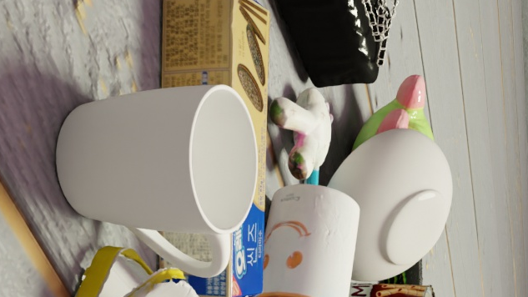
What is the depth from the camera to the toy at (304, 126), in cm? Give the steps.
Edges: (279, 97), (308, 182)
Physical span across the line of sight ≈ 8.5 cm
Span in the image = √((308 - 279)² + (182 - 97)²) = 90 px
Focal length ≈ 770 px
Distance = focal length · physical span / span in the image = 770 · 8.5 / 90 = 72.7 cm
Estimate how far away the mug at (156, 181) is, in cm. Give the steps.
Edges: (58, 181), (257, 181)
Physical span across the line of sight ≈ 11.5 cm
Span in the image = 257 - 58 = 199 px
Distance = focal length · physical span / span in the image = 770 · 11.5 / 199 = 44.5 cm
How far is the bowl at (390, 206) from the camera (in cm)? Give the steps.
Edges: (389, 130), (389, 278)
Physical span across the line of sight ≈ 15.7 cm
Span in the image = 278 - 130 = 148 px
Distance = focal length · physical span / span in the image = 770 · 15.7 / 148 = 81.7 cm
